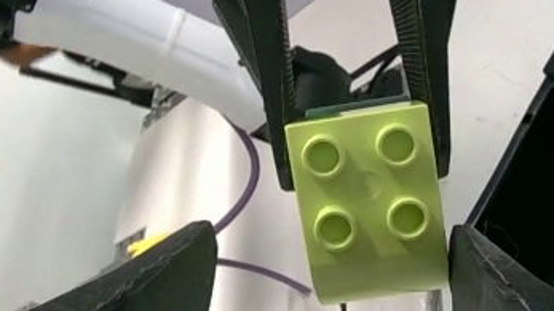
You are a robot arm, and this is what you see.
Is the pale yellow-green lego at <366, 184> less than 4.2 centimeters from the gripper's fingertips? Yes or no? yes
